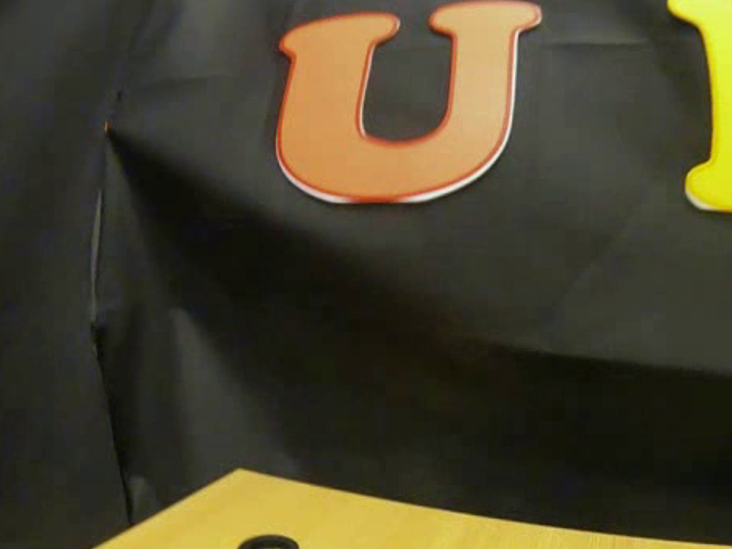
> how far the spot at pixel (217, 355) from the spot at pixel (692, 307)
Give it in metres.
Approx. 0.554m.
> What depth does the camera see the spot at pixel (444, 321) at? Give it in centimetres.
Approx. 51.3cm.
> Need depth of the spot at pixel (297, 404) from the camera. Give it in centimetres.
Approx. 60.0cm.
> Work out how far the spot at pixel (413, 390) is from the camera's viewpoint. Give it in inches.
Approx. 21.3in.
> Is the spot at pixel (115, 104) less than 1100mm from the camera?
Yes.
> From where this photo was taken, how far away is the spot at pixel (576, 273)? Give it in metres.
Approx. 0.457m.
